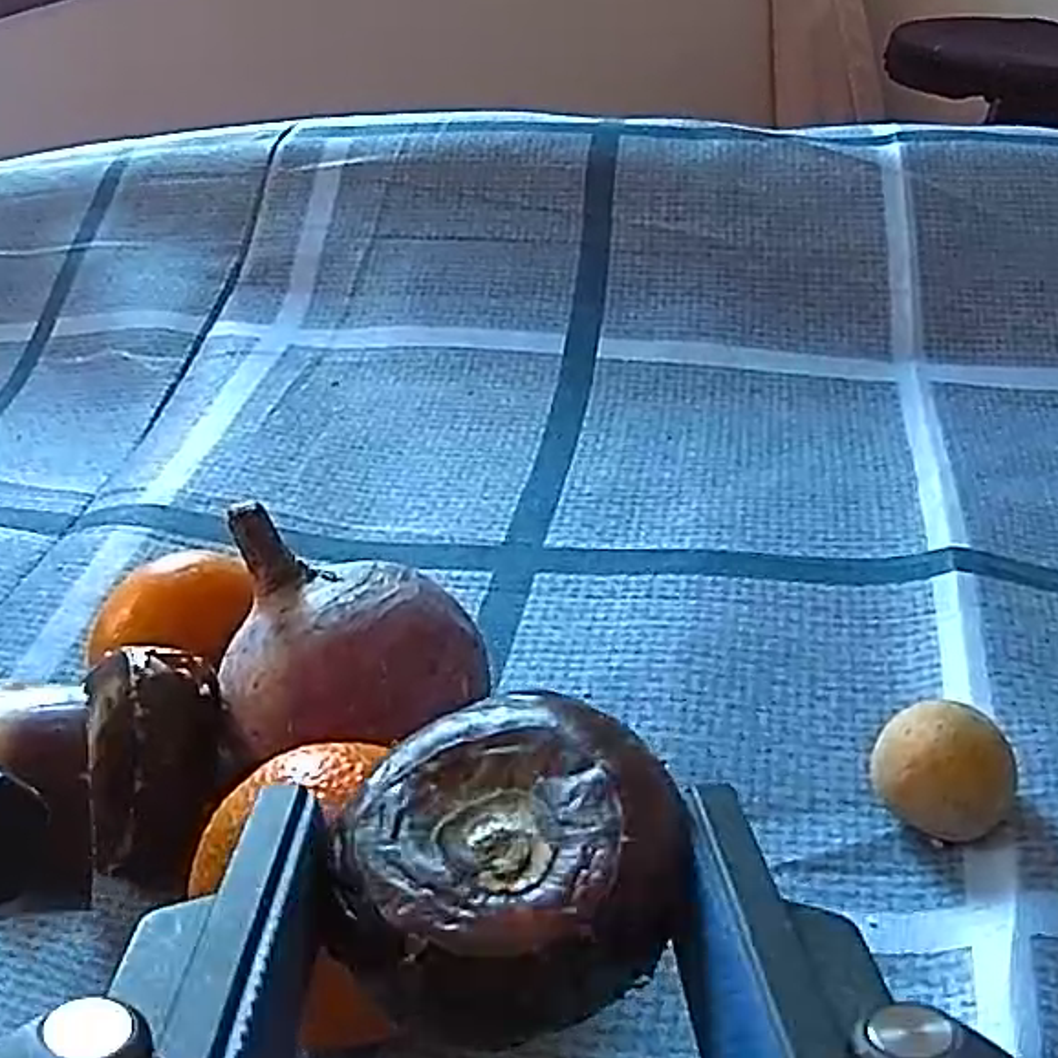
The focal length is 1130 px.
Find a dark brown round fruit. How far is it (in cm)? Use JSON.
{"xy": [509, 861], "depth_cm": 10.4}
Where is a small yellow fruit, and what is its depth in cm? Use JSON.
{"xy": [936, 762], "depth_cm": 18.0}
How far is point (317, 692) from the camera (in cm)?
18.3
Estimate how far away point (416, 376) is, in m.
0.351
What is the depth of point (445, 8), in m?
1.595
